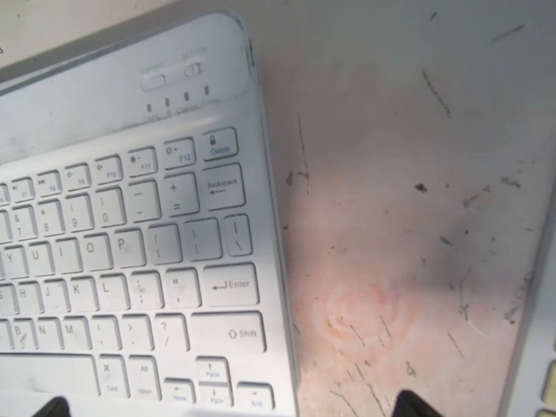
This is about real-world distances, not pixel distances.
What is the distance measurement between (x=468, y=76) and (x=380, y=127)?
0.098 feet

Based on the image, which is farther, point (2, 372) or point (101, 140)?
point (2, 372)

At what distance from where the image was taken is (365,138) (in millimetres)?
131

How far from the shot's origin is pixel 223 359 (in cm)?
12.3

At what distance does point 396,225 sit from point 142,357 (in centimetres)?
11.4

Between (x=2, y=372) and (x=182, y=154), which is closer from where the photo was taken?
(x=182, y=154)

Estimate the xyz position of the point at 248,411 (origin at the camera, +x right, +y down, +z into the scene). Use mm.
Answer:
(-12, 72, 122)

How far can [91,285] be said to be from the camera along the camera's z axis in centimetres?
13.2

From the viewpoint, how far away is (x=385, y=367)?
0.449ft

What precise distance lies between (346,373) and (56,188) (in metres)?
0.145

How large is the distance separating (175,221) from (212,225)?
0.016 metres

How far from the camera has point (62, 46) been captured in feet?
0.500

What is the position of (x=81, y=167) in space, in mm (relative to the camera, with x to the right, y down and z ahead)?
(-84, -16, 128)

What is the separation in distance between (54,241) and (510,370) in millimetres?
187

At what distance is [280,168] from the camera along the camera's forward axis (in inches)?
5.41

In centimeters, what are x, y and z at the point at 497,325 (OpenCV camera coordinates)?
(7.5, 3.8, 12.8)

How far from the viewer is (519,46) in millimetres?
121

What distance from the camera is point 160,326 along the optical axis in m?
0.127

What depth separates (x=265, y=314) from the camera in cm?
12.0

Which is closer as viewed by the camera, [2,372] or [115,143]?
[115,143]
